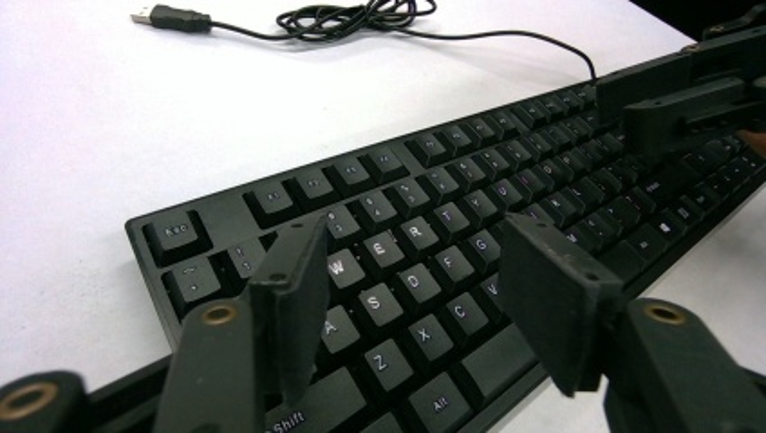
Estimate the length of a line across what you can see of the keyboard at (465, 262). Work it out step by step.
Real size ≈ 13.3 cm
Edges: (424, 130), (511, 409)
Size in pixels = √((511 − 424)² + (409 − 130)²) = 292 px
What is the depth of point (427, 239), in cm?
16.5
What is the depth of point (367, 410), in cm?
12.4
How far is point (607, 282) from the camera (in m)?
0.068
